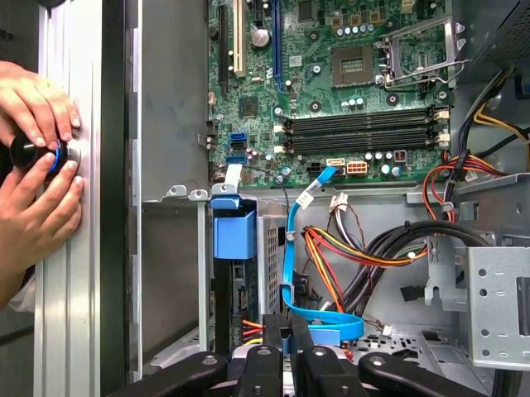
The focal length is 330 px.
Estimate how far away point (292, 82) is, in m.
0.343
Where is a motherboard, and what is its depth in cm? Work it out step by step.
Pixel: (320, 83)
Endpoints: (209, 93), (450, 93)
Apparent size = 450 − 209 = 241 px
Real size ≈ 24.3 cm
Distance from the camera = focal length × real size / apparent size = 330 × 24.3 / 241 = 33.3 cm
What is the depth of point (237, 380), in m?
0.102
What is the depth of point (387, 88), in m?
0.316
